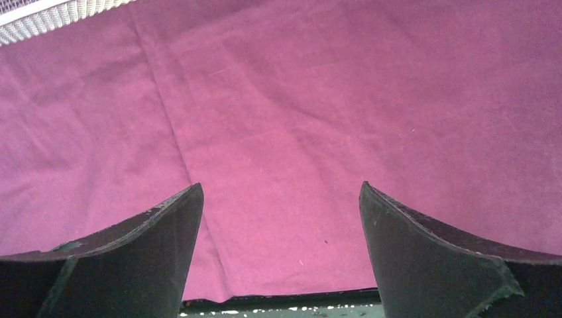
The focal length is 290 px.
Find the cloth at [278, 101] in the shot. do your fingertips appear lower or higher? lower
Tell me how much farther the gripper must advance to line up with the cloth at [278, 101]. 5.5in
